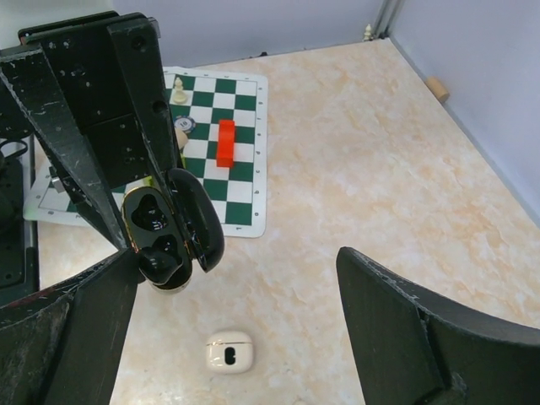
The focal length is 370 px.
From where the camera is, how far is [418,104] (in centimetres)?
69.0

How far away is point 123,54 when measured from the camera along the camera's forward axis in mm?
174

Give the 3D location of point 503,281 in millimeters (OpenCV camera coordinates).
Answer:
(322, 109, 520)

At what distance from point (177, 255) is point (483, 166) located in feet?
2.02

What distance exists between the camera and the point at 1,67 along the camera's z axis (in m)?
0.15

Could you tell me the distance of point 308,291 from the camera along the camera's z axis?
47.7cm

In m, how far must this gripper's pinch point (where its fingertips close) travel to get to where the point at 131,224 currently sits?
0.06

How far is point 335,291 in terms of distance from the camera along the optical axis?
0.48 metres

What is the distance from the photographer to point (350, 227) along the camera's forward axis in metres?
0.53

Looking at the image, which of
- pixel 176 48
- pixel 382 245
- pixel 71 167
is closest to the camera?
pixel 71 167

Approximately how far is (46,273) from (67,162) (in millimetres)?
347

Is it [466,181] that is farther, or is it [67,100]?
[466,181]

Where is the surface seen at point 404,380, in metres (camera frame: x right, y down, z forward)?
(0.033, 0.043, 0.090)

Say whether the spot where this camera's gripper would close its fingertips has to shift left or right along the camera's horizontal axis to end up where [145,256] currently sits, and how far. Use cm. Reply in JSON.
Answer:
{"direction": "left", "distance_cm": 4.3}

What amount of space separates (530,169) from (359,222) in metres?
0.30

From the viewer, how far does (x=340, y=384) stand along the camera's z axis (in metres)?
0.42

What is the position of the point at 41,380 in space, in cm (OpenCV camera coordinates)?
(-4.8, 3.8, 7.3)

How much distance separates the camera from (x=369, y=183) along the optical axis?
1.903 ft

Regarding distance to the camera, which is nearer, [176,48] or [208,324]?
[208,324]

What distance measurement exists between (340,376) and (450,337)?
15.80 inches

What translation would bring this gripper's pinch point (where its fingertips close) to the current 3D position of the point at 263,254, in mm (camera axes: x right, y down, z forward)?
(4, 49, 347)

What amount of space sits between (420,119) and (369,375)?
63.8cm

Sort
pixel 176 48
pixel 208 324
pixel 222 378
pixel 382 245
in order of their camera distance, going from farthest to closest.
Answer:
pixel 176 48, pixel 382 245, pixel 208 324, pixel 222 378

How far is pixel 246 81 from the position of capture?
0.67 metres

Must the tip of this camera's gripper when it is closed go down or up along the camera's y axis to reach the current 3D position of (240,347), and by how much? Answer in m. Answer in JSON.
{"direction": "down", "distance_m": 0.142}

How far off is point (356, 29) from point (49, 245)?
0.75 m

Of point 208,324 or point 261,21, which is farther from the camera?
point 261,21
